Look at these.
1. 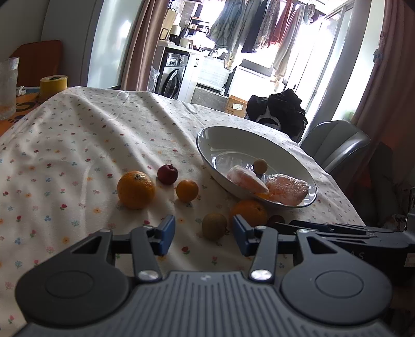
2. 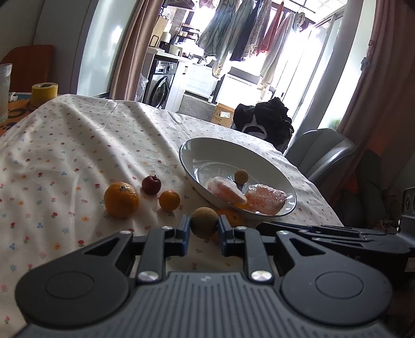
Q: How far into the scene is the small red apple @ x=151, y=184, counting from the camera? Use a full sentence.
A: From the viewpoint of this photo, the small red apple @ x=151, y=184 is 23.6 cm away.
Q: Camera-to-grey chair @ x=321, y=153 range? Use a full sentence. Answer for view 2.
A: The grey chair @ x=321, y=153 has a depth from the camera of 97.9 cm.
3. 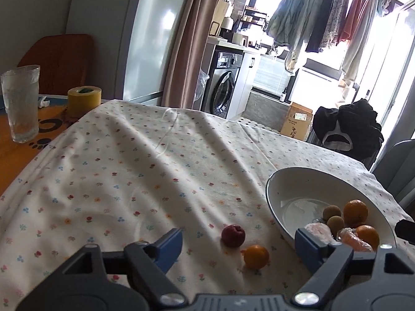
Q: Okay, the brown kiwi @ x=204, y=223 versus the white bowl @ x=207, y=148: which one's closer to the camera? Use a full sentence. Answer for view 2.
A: The nearer to the camera, of the brown kiwi @ x=204, y=223 and the white bowl @ x=207, y=148, is the brown kiwi.
